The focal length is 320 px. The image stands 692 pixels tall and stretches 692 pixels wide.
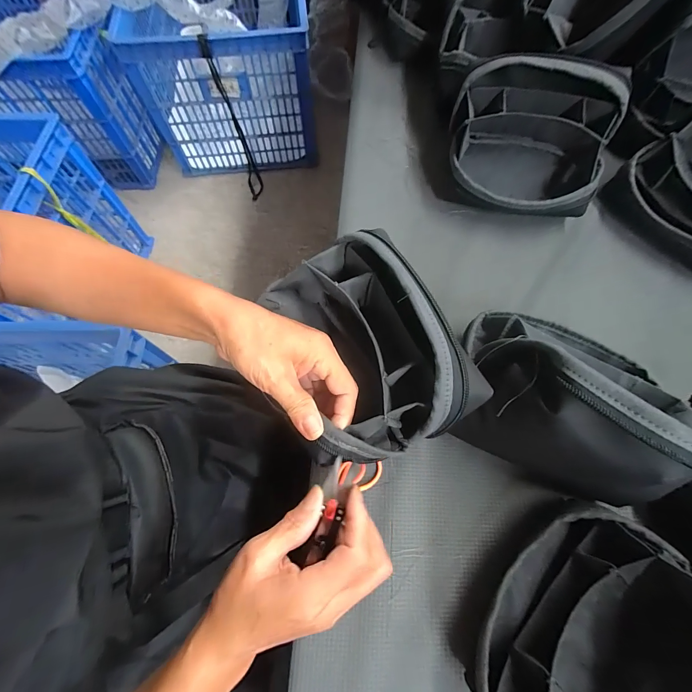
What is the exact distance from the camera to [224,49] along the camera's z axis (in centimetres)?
114.2

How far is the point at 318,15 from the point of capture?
1.493 metres

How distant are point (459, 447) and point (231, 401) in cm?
28.1

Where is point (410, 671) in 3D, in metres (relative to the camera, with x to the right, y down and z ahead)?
(0.048, 0.244, 0.241)

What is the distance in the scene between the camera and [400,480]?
0.931 ft

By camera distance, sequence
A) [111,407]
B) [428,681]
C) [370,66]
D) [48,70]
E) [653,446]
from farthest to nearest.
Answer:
[48,70] > [370,66] > [111,407] > [428,681] > [653,446]

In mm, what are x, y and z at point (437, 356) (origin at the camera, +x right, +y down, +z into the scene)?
(55, 6, 191)

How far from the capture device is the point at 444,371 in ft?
0.628

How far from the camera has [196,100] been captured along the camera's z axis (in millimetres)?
1333

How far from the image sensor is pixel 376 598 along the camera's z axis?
0.836 feet

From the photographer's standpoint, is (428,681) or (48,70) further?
(48,70)

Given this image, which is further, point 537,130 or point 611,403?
point 537,130

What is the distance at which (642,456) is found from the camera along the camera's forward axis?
173 millimetres

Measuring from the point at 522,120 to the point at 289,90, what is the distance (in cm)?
130.3

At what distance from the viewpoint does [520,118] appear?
0.361 meters

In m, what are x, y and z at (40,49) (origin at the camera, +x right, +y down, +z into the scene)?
(-1.074, -1.043, 1.130)

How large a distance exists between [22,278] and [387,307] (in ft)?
0.894

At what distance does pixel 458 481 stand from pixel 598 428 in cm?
13.3

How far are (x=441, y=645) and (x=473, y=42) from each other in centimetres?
62.7

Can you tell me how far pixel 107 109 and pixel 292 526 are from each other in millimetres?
1789

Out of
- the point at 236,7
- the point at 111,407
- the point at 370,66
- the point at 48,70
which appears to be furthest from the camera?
the point at 236,7

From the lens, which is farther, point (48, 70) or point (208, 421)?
point (48, 70)

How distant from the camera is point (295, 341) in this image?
21.1cm
